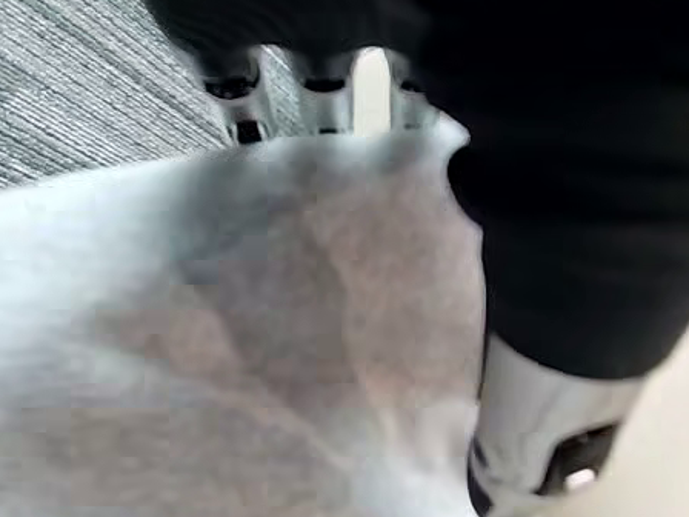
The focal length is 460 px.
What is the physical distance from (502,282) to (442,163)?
0.086m

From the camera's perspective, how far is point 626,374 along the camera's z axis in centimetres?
5.6

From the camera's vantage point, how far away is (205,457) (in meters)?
0.137

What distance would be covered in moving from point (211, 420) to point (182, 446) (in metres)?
0.011

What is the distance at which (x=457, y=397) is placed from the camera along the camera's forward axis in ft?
0.381

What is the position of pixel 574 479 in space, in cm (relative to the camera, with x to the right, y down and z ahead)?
(3.8, 3.7, 7.3)

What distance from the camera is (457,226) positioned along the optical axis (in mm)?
132

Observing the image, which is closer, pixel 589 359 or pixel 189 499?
pixel 589 359

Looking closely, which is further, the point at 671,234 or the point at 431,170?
the point at 431,170

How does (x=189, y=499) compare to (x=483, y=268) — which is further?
(x=189, y=499)

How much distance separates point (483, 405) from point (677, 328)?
31 millimetres

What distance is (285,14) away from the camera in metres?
0.075

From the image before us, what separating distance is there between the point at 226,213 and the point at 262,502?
0.084 m

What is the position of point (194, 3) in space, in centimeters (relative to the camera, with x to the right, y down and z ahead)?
(-2.2, -3.8, 7.7)

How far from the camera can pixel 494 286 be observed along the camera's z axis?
0.063 meters

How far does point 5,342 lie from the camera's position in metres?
0.116

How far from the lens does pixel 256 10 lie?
0.076 metres
